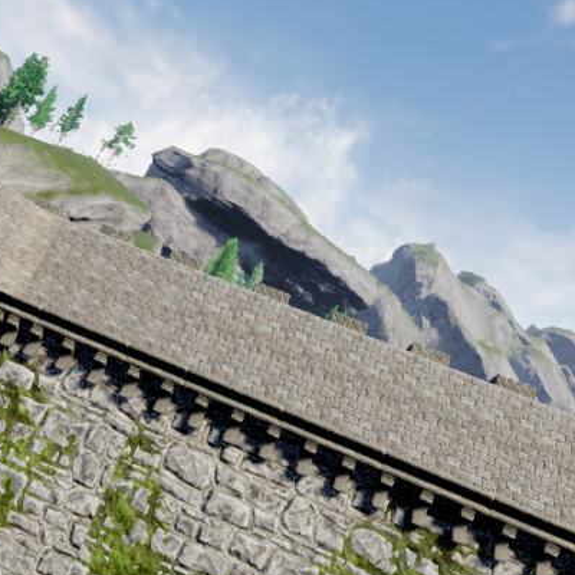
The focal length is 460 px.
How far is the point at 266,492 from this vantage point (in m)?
12.5

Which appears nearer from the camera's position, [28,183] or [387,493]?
[387,493]

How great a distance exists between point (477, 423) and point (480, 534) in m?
2.60

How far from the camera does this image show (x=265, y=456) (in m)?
12.5

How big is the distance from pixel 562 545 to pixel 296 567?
628 cm

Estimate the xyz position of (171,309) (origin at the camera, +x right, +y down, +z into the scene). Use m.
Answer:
(-3.24, 0.54, 12.67)

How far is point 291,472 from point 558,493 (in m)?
6.42

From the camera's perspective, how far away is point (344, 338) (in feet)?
41.9

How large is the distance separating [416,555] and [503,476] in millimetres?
2873

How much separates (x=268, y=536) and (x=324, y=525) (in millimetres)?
1419

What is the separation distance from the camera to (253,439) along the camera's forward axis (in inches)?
501

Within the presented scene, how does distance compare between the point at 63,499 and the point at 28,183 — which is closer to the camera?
the point at 63,499

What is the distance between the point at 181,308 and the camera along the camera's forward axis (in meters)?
12.7

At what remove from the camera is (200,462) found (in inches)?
495

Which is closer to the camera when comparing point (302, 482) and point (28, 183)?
point (302, 482)

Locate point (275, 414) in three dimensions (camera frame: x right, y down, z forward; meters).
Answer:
(-0.38, 3.17, 12.45)

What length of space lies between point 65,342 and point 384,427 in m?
8.73

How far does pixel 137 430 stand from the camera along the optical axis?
12.6 metres

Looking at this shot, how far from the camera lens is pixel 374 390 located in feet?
41.3

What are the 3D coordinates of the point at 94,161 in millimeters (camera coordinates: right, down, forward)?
(-28251, -18415, 63009)

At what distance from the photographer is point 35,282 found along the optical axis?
12.6 m
